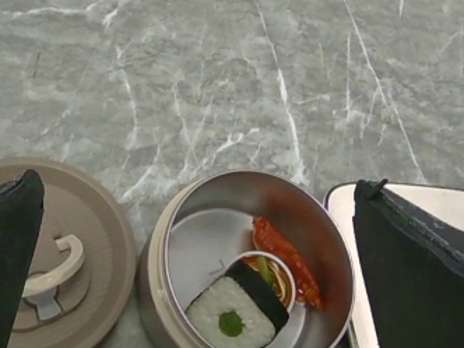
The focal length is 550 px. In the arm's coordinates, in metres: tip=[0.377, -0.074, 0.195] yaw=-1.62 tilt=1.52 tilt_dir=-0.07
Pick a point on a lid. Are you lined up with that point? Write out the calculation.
Lid: at (77, 288)
Going straight down, the gripper lands at: (89, 340)
Gap right in the image ≈ -0.010 m
Gap up in the image ≈ 0.025 m
Image right, in the arm's axes = (cos(yaw), sin(yaw)) = (cos(-1.62), sin(-1.62)) = (-0.049, -0.999)
Image up, in the arm's axes = (-sin(yaw), cos(yaw)) = (0.999, -0.049)
Move = gap right × image right + gap up × image up = -0.010 × (-0.049, -0.999) + 0.025 × (0.999, -0.049) = (0.025, 0.009) m
Goal = tip + move = (0.377, -0.074) + (0.025, 0.009) = (0.402, -0.065) m
Distance to move = √(0.025² + 0.009²) = 0.027 m
Lined up (within 0.02 m)? 0.027 ≥ 0.02, so no
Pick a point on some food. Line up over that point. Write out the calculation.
Food: at (270, 239)
Going straight down, the gripper lands at: (89, 340)
Gap right in the image ≈ 0.099 m
Gap up in the image ≈ 0.068 m
Image right, in the arm's axes = (cos(yaw), sin(yaw)) = (cos(-1.62), sin(-1.62)) = (-0.049, -0.999)
Image up, in the arm's axes = (-sin(yaw), cos(yaw)) = (0.999, -0.049)
Move = gap right × image right + gap up × image up = 0.099 × (-0.049, -0.999) + 0.068 × (0.999, -0.049) = (0.063, -0.102) m
Goal = tip + move = (0.377, -0.074) + (0.063, -0.102) = (0.440, -0.176) m
Distance to move = √(0.063² + (-0.102)²) = 0.120 m
Already lined up (within 0.02 m)? 0.120 ≥ 0.02, so no
